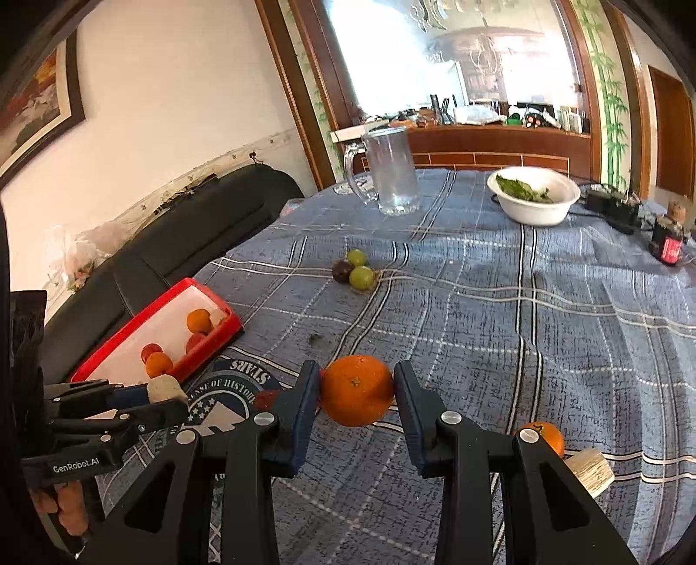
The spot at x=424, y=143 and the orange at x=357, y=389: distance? About 1.136 m.
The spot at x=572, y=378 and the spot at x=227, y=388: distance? About 0.295 m.
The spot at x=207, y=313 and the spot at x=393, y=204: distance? About 0.335 m.
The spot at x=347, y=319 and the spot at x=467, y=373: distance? About 0.128 m.
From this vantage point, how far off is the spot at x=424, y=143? About 0.963 m.
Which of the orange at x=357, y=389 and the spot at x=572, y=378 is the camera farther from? The spot at x=572, y=378.
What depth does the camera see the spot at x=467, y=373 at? About 0.181 m.
